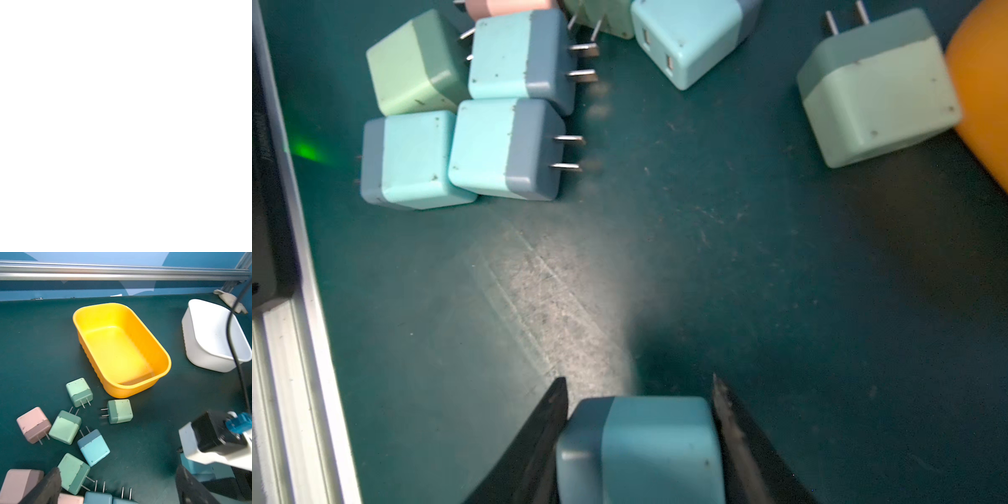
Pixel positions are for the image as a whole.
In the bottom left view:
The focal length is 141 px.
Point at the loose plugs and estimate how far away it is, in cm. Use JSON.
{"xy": [65, 426], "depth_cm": 24.2}
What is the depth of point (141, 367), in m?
0.356
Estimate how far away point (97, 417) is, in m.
0.284
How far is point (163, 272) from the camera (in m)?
0.480
